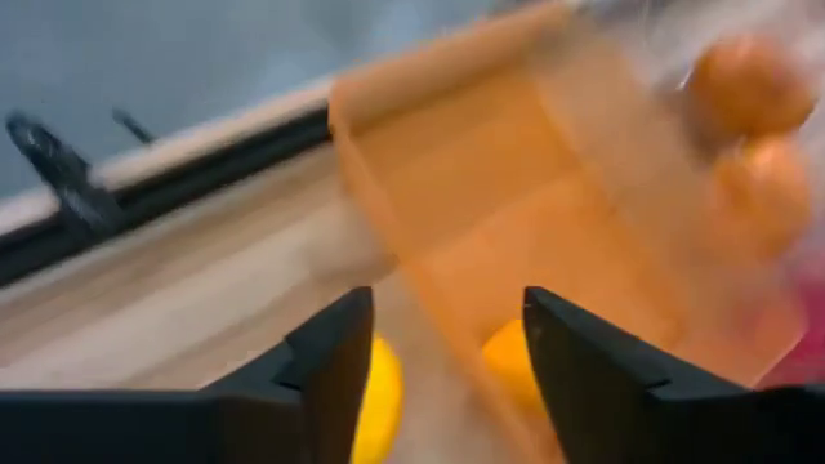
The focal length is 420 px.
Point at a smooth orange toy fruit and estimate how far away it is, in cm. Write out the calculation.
Location: (752, 92)
Edges: (715, 44), (780, 131)
Span in pixels = √((780 - 715)² + (131 - 44)²) = 109 px
Physical span ≈ 8.2 cm
Depth = focal length · physical span / span in pixels = 420 · 8.2 / 109 = 31.6 cm
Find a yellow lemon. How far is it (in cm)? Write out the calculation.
Location: (505, 355)
Edges: (499, 330), (519, 405)
Span in pixels = √((519 - 499)² + (405 - 330)²) = 78 px
Physical span ≈ 4.1 cm
Depth = focal length · physical span / span in pixels = 420 · 4.1 / 78 = 22.1 cm
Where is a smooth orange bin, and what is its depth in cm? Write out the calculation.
Location: (513, 195)
Edges: (423, 307), (687, 143)
Span in pixels = √((687 - 423)² + (307 - 143)²) = 311 px
Physical span ≈ 19.9 cm
Depth = focal length · physical span / span in pixels = 420 · 19.9 / 311 = 26.9 cm
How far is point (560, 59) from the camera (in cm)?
30.1
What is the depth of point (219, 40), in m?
1.196
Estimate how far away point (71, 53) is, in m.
1.097
